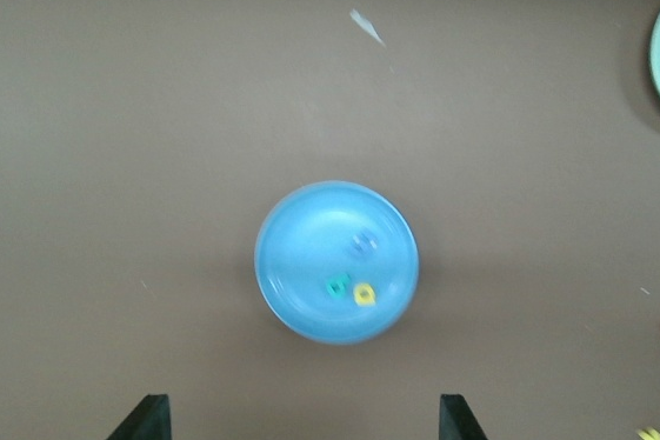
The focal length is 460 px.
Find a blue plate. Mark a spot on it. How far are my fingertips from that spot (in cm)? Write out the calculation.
Where the fingertips would meet: pixel (306, 404), depth ≈ 16.4 cm
Blue plate: pixel (335, 257), depth ≈ 57.1 cm
Forward = object depth − fingertip depth = 57.1 − 16.4 = 40.7 cm
Right of the fingertips ≈ 1.1 cm
Down from the fingertips ≈ -3.1 cm
Total distance = √(forward² + right² + down²) = √(40.7² + 1.1² + (-3.1)²) = 40.8 cm
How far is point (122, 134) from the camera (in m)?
0.566
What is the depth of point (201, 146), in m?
0.565
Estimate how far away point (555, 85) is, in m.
0.542
